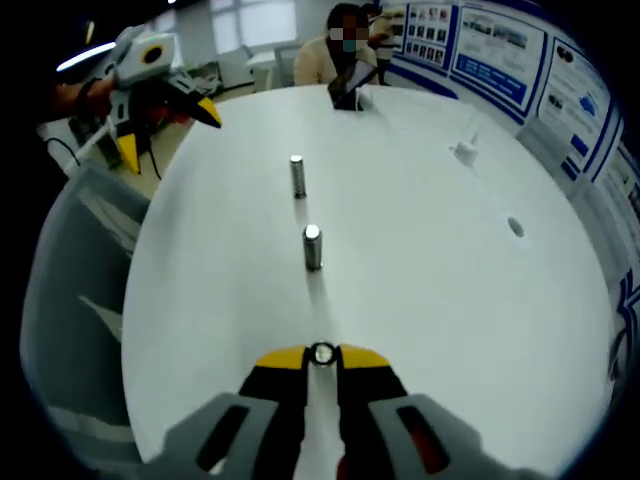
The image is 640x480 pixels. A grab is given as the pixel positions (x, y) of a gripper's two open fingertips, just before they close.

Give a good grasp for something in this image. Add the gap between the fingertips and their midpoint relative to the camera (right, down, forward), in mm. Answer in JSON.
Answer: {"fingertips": [[282, 180], [314, 179]], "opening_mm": 38, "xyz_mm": [-29, -80, 236]}

